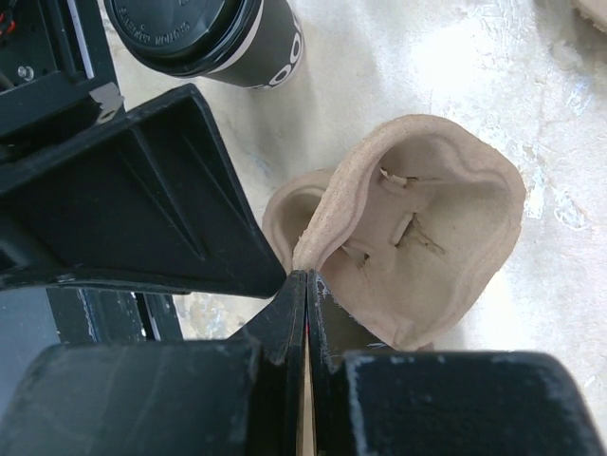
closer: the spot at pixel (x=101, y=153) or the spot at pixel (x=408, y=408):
the spot at pixel (x=408, y=408)
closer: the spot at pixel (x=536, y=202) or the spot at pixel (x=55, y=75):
the spot at pixel (x=55, y=75)
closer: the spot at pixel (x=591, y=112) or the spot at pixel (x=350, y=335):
the spot at pixel (x=350, y=335)
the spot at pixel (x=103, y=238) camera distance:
4.1 inches
